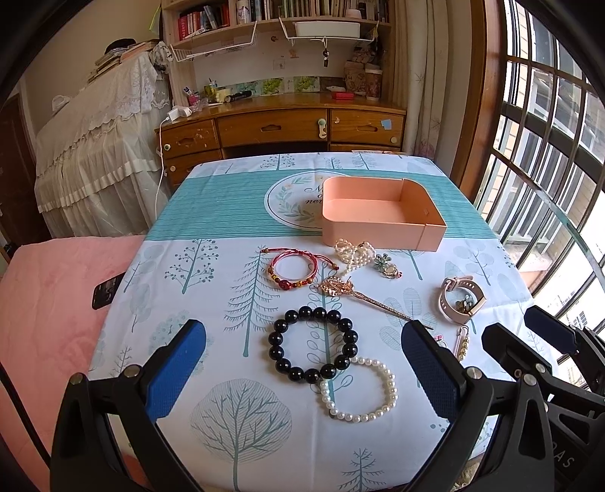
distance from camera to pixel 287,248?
~31.9cm
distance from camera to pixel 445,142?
~76.3cm
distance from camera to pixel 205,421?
~17.1cm
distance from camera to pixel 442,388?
~6.4cm
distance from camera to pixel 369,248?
~30.6cm
